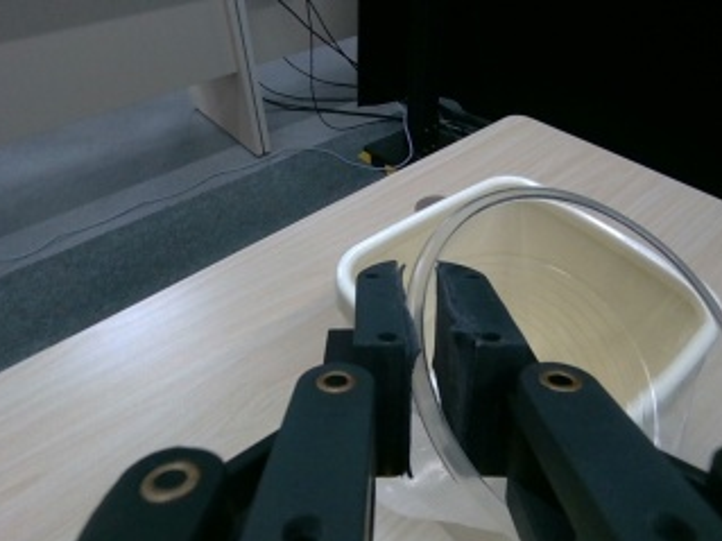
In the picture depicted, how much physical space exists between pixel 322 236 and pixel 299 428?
454mm

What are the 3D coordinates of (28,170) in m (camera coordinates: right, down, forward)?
(-1.240, -0.372, 1.871)

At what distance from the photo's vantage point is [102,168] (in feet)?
6.104

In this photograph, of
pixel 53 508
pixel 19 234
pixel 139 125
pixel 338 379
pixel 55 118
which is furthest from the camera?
pixel 139 125

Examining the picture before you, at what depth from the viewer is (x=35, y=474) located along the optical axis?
1.134 feet

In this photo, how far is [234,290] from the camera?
463mm

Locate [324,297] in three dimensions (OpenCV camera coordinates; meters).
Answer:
(-0.033, 0.025, 0.451)

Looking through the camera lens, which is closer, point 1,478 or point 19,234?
point 1,478

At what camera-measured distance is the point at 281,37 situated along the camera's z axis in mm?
1774

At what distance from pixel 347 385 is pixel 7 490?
0.381 meters

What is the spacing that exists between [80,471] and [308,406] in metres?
0.356

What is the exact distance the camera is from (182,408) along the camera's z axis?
1.234 ft

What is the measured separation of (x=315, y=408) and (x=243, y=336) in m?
0.371

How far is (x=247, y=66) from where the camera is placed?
66.36 inches

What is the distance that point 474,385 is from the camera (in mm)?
80

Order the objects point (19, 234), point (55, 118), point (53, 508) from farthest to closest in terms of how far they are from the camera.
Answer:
point (19, 234), point (55, 118), point (53, 508)

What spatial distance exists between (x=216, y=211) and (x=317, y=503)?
167.4 centimetres

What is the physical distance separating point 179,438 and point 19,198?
5.858 feet

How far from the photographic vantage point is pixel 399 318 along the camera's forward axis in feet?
0.289

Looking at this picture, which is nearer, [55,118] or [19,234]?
[55,118]

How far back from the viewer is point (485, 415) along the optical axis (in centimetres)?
8.1

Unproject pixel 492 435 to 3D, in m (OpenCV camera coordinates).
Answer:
(0.022, 0.028, 0.082)
